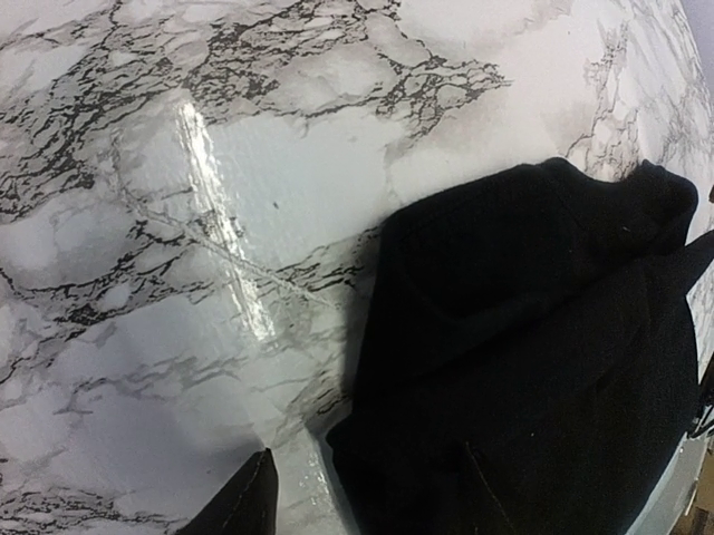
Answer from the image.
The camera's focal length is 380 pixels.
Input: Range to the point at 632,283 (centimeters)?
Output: 15.3 cm.
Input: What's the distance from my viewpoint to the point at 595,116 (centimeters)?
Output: 16.8 cm from the camera.
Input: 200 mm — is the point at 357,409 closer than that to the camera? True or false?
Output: true
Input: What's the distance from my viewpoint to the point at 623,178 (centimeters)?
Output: It's roughly 18.6 cm from the lens.
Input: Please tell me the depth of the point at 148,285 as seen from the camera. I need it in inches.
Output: About 3.3 in from the camera.
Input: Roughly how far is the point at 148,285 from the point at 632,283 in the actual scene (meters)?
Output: It comes to 0.198 m.
